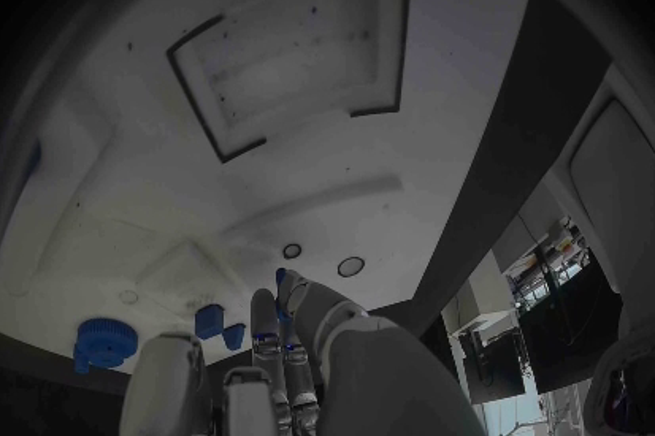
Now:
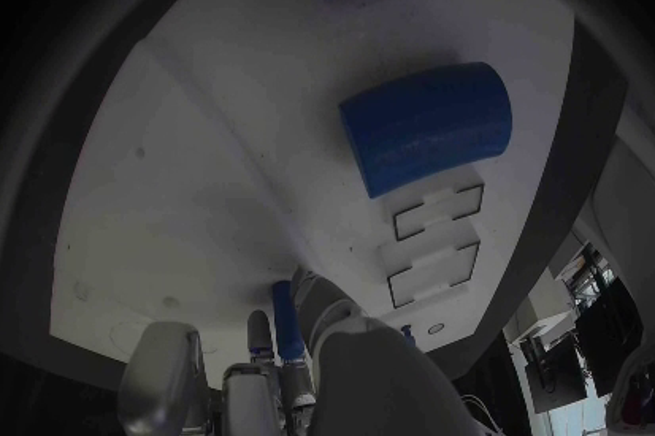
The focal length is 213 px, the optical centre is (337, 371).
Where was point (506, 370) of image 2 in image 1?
[444, 360]
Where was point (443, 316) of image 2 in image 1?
[361, 242]
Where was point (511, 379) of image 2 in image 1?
[449, 370]
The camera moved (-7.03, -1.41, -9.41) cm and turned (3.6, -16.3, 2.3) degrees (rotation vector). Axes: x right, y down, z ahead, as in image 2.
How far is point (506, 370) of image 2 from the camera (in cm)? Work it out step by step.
In image 1: (444, 360)
Lens distortion: too large to triangulate
Estimated depth ≈ 115.5 cm
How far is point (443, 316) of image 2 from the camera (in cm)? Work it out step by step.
In image 1: (361, 242)
Lens distortion: too large to triangulate
Estimated depth ≈ 22.8 cm
